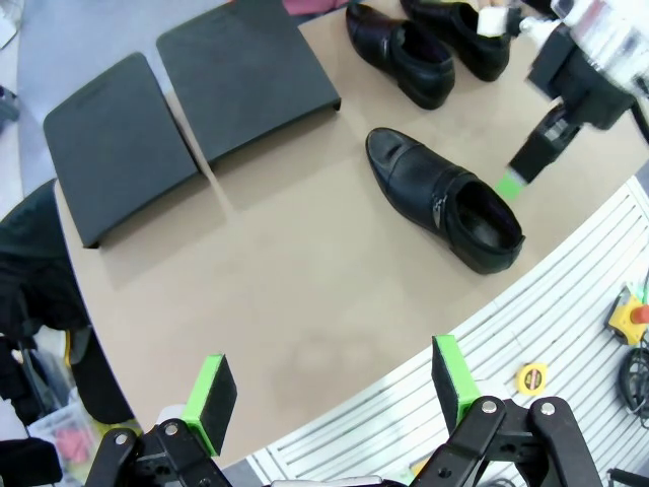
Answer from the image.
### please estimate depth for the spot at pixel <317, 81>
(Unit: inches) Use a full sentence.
Looking through the camera, the spot at pixel <317, 81> is about 19.6 inches away.

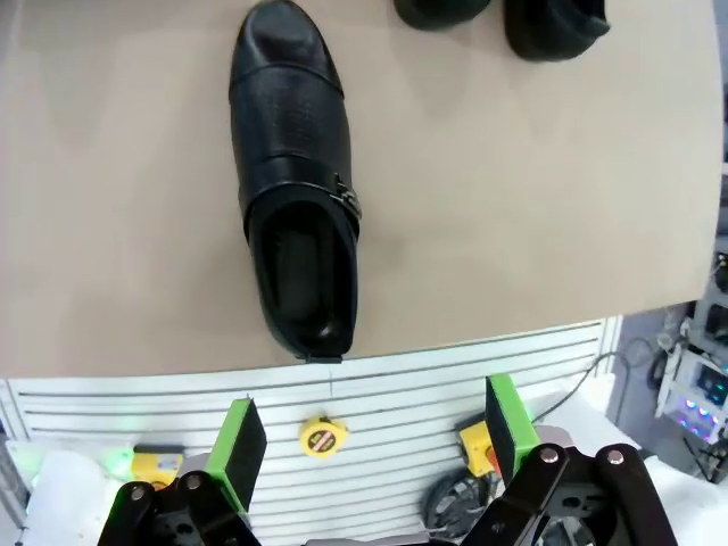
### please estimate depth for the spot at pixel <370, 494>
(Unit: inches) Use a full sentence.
Looking through the camera, the spot at pixel <370, 494> is about 24.5 inches away.

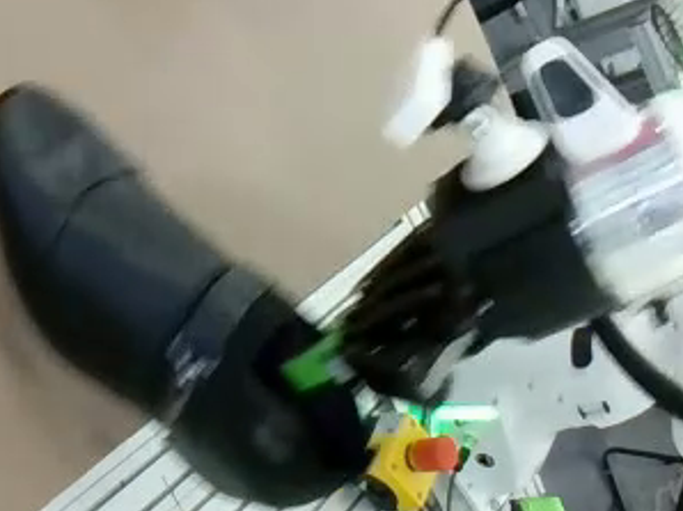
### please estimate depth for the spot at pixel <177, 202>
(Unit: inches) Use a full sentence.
Looking through the camera, the spot at pixel <177, 202> is about 22.1 inches away.

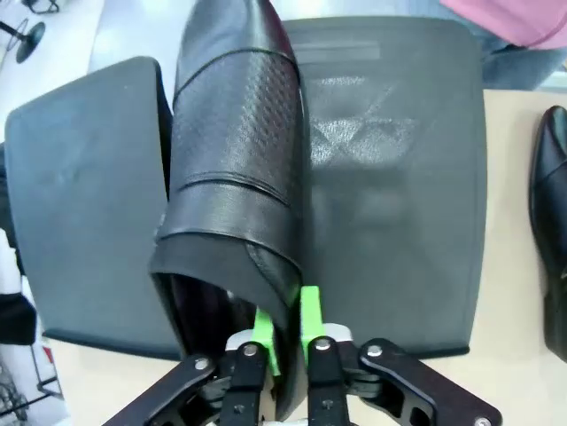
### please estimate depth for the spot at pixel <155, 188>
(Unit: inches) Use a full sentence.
Looking through the camera, the spot at pixel <155, 188> is about 8.7 inches away.

